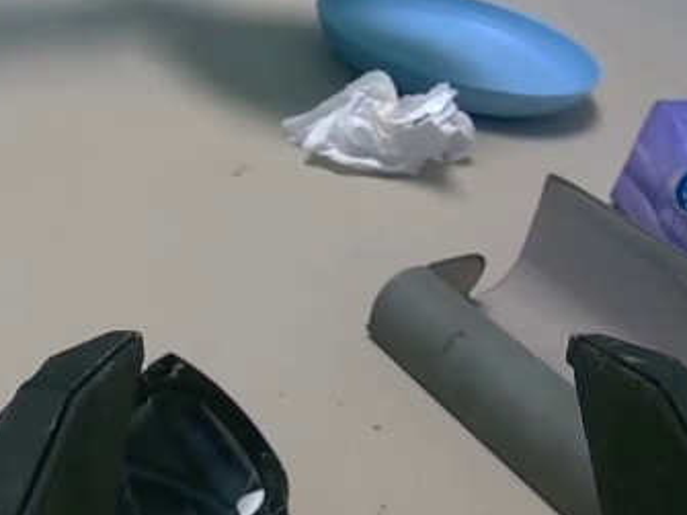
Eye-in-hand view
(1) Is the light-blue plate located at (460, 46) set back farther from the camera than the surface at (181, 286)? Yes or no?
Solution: Yes
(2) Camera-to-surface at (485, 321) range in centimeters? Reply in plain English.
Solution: It's roughly 26.9 cm from the lens.
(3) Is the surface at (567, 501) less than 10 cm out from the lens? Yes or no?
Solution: No
